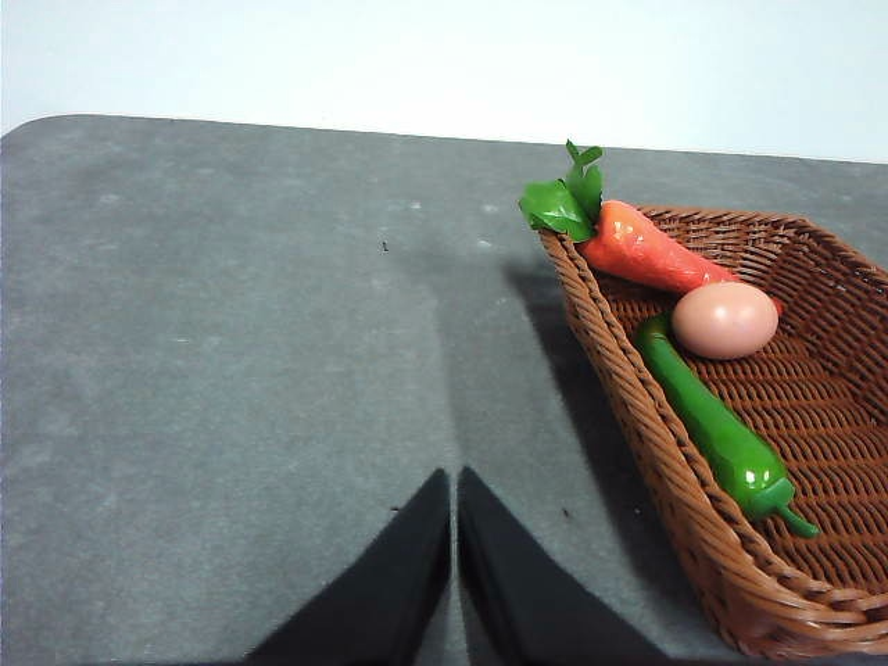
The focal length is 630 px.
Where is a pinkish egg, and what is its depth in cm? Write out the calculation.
Location: (724, 319)
Opposite edges: (672, 321), (777, 321)
Apparent size = 777 − 672 = 105 px
Real size ≈ 5.6 cm
Depth = focal length × real size / apparent size = 630 × 5.6 / 105 = 33.6 cm
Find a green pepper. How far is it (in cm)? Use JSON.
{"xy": [715, 432], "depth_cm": 26.7}
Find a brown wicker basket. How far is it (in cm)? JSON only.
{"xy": [652, 432], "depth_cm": 23.3}
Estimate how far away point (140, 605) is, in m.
0.226
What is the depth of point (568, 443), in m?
0.318
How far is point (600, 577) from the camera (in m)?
0.253
